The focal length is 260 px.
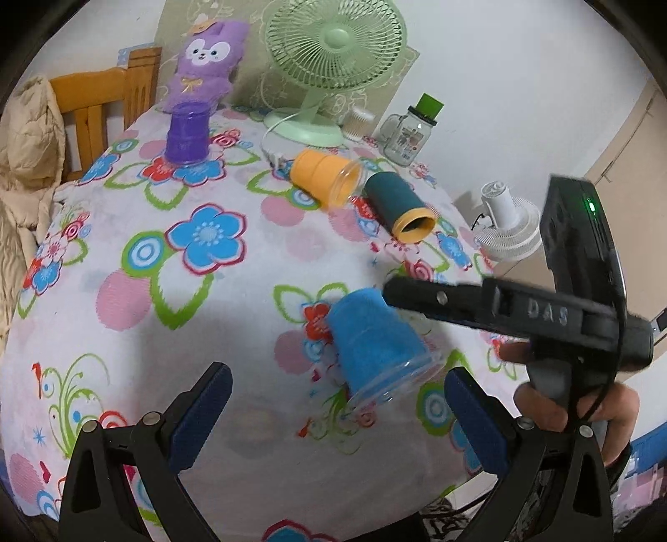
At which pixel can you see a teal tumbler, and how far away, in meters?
(399, 206), 0.319 meters

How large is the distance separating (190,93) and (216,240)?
14.35 inches

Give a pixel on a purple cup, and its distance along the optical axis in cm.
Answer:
[187, 131], 23.3 cm

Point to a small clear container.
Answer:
[357,123]

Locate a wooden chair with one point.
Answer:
(96, 112)

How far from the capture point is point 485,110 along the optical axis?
1.764ft

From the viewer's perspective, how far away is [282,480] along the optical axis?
141mm

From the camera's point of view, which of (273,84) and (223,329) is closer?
(223,329)

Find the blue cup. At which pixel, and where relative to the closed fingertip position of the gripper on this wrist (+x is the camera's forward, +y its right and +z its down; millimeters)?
(375,341), offset (37, 27, -1)

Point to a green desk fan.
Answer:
[329,54]

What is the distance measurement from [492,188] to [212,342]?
34.35 inches

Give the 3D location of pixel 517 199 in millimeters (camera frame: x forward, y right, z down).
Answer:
(722, 667, -333)

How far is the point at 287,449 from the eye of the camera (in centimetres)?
15.6

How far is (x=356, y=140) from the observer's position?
0.529 metres

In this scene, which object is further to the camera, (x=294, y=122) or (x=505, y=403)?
(x=294, y=122)

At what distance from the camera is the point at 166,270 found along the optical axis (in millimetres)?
192

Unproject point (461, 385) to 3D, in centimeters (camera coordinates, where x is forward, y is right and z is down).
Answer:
(9.2, 5.2, 3.9)

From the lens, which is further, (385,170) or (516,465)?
(385,170)

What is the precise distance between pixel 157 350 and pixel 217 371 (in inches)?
3.96

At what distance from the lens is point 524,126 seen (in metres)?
0.579

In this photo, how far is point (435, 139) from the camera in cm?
63.0

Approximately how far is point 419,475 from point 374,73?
532mm

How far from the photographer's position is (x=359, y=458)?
170mm
